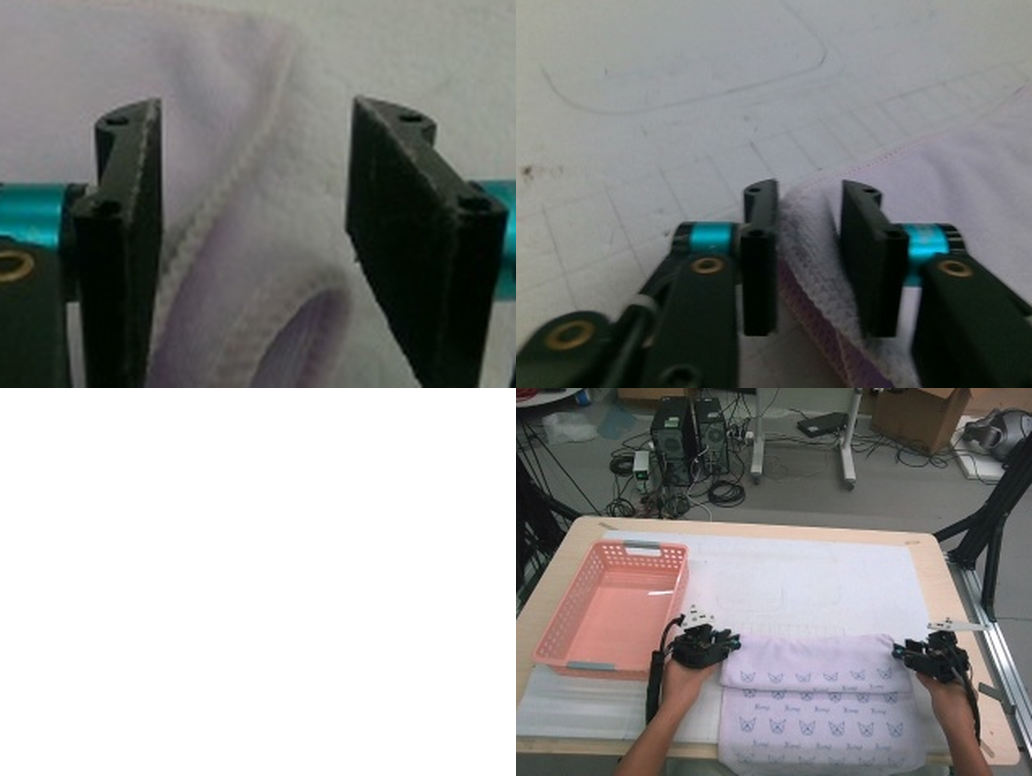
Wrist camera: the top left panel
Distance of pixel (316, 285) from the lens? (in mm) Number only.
101
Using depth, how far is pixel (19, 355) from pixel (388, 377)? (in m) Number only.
0.081
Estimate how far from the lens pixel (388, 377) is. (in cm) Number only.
12.2
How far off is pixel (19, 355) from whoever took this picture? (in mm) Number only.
55
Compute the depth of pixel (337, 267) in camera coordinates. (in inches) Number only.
4.2
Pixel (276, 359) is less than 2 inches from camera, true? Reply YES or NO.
NO
